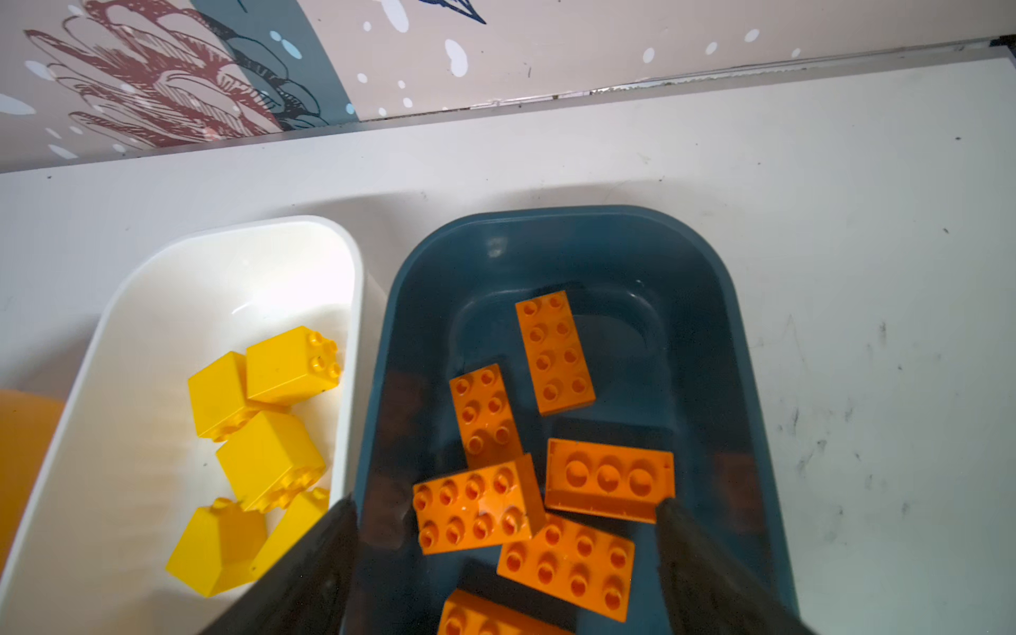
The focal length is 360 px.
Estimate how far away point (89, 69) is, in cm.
32.8
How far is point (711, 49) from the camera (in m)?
0.296
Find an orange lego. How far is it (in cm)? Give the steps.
Pixel: (611, 481)
Opposite edges: (546, 474), (674, 489)
Apparent size = √((674 - 546)² + (489 - 474)²) = 129 px
Actual size ≈ 6.4 cm
Depth = focal length · actual size / apparent size = 360 · 6.4 / 129 = 17.9 cm
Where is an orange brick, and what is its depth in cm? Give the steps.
Pixel: (562, 382)
Opposite edges: (540, 296), (568, 409)
Apparent size = √((568 - 540)² + (409 - 296)²) = 116 px
Actual size ≈ 6.4 cm
Depth = focal length · actual size / apparent size = 360 · 6.4 / 116 = 19.9 cm
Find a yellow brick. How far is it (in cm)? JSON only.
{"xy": [270, 457], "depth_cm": 19.8}
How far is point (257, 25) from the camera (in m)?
0.293
